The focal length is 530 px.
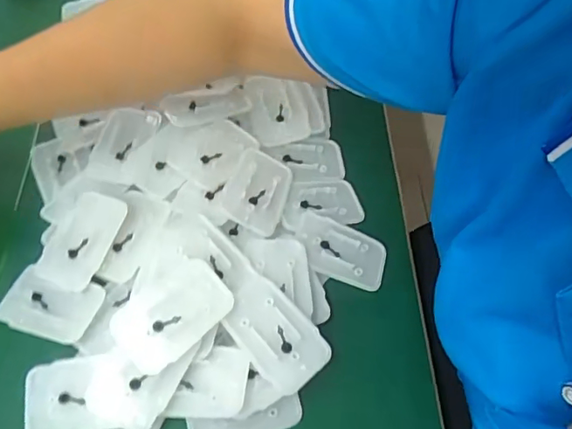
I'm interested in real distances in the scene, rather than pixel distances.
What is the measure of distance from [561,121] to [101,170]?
0.309m

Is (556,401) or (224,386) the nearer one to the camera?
(556,401)

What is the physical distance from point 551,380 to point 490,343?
0.031 metres

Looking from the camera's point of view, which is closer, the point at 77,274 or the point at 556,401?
the point at 556,401

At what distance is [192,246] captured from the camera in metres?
0.347

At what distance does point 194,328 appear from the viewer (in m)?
0.322

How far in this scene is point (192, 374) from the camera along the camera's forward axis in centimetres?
32.5

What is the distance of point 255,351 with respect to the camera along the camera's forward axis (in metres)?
0.325

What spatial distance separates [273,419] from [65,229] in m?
0.191

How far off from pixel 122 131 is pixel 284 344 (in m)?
0.206

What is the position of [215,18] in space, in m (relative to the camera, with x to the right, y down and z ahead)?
(-0.042, -0.116, 0.317)

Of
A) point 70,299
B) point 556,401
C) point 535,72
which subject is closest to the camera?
point 535,72

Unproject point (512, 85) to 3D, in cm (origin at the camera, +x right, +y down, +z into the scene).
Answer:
(9.2, -5.3, 21.8)

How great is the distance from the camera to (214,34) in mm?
327

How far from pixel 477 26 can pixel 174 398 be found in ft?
0.835

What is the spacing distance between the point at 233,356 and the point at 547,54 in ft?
0.770

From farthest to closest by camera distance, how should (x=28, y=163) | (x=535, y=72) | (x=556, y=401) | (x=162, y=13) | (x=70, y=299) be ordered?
(x=28, y=163) > (x=70, y=299) > (x=162, y=13) > (x=556, y=401) > (x=535, y=72)

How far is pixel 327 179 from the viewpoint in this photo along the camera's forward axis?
419 millimetres

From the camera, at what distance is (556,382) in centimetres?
24.6

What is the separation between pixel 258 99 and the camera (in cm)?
43.2

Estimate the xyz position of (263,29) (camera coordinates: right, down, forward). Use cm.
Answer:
(-1.4, -11.2, 32.4)

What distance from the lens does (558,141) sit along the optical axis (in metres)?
0.187

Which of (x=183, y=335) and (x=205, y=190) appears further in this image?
(x=205, y=190)
